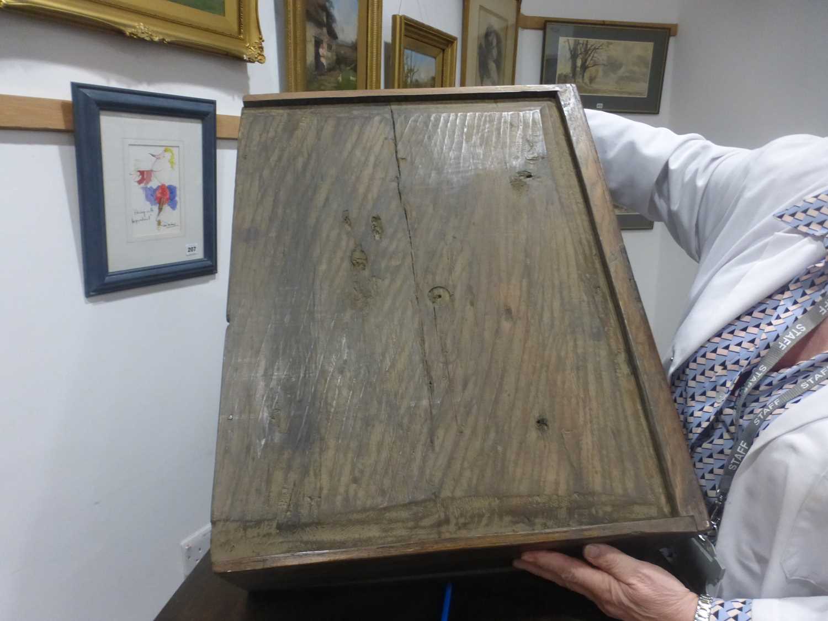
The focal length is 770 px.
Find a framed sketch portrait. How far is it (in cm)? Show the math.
Pixel: (143, 187)
Opposite edges: (138, 91), (150, 283)
Span in the image = √((150 − 138)² + (283 − 91)²) = 192 px
Physical span ≈ 38.3 cm
Depth = focal length × physical span ÷ span in the image = 770 × 38.3 ÷ 192 = 153.6 cm
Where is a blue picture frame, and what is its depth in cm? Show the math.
Pixel: (95, 193)
Opposite edges: (130, 90), (140, 286)
Span in the image = √((140 − 130)² + (286 − 90)²) = 196 px
Physical span ≈ 36.9 cm
Depth = focal length × physical span ÷ span in the image = 770 × 36.9 ÷ 196 = 145.0 cm
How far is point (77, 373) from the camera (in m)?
1.472
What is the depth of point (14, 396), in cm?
136.4
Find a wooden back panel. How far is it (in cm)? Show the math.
Pixel: (430, 344)
Opposite edges: (374, 96), (490, 563)
Span in the image = √((490 − 374)² + (563 − 96)²) = 481 px
Physical span ≈ 58.8 cm
Depth = focal length × physical span ÷ span in the image = 770 × 58.8 ÷ 481 = 94.1 cm
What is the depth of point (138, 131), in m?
1.485
